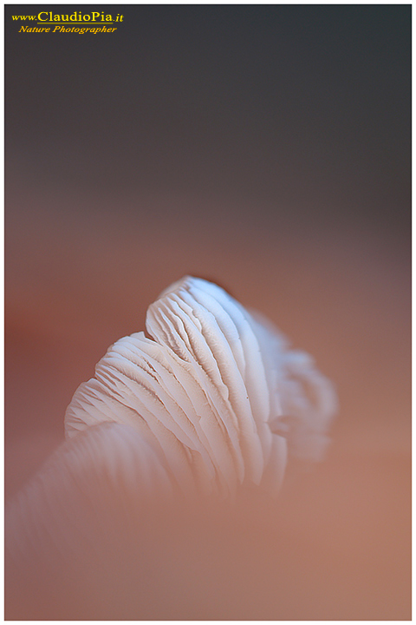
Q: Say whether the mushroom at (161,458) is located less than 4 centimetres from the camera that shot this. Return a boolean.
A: False
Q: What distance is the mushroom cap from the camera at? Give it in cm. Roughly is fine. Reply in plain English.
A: About 7 centimetres.
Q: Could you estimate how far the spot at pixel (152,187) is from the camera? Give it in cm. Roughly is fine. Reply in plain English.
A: It's roughly 7 centimetres from the lens.
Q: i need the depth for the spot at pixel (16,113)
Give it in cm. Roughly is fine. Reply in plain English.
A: Somewhere near 7 centimetres.
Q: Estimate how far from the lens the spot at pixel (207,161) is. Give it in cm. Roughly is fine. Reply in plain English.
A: Its depth is about 7 centimetres.
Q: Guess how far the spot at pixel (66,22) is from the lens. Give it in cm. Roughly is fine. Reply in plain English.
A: Looks like 7 centimetres.
